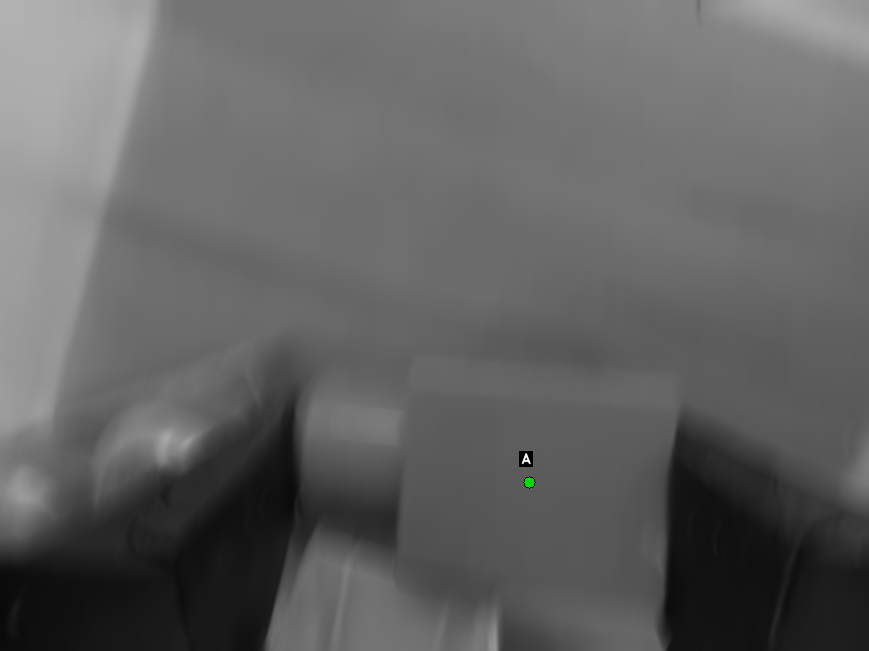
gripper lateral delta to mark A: Right by 0.7 centimetres
